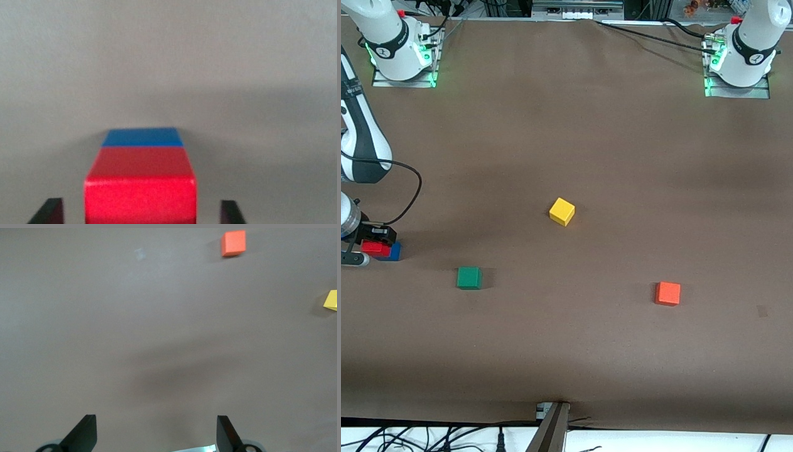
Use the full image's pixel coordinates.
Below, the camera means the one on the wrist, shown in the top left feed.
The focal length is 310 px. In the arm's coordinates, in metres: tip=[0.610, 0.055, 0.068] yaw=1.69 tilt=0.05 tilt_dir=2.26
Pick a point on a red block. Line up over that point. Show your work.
Red block: at (141, 221)
Spot straight below the gripper: (144, 212)
Error right in the picture ≈ -0.001 m
Error up in the picture ≈ 0.009 m, after correcting for the viewing angle (in raw pixels, the point is below the landing spot)
Picture right, in the arm's axes = (cos(yaw), sin(yaw)) = (cos(1.69), sin(1.69)) = (-0.119, 0.993)
Picture up, in the arm's axes = (-sin(yaw), cos(yaw)) = (-0.993, -0.119)
Move = error right × picture right + error up × picture up = -0.001 × (-0.119, 0.993) + 0.009 × (-0.993, -0.119) = (-0.009, -0.002) m
Target = tip + move = (0.610, 0.055) + (-0.009, -0.002) = (0.601, 0.053) m
Distance to move = √((-0.009)² + (-0.002)²) = 0.009 m
Lined up before the move (within 0.02 m)? 0.009 < 0.02, so yes
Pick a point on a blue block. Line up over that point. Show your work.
Blue block: at (143, 137)
Spot straight below the gripper: (144, 212)
Error right in the picture ≈ -0.001 m
Error up in the picture ≈ 0.031 m
Picture right, in the arm's axes = (cos(yaw), sin(yaw)) = (cos(1.69), sin(1.69)) = (-0.119, 0.993)
Picture up, in the arm's axes = (-sin(yaw), cos(yaw)) = (-0.993, -0.119)
Move = error right × picture right + error up × picture up = -0.001 × (-0.119, 0.993) + 0.031 × (-0.993, -0.119) = (-0.031, -0.005) m
Target = tip + move = (0.610, 0.055) + (-0.031, -0.005) = (0.579, 0.050) m
Distance to move = √((-0.031)² + (-0.005)²) = 0.031 m
Lined up before the move (within 0.02 m)? 0.031 ≥ 0.02, so no
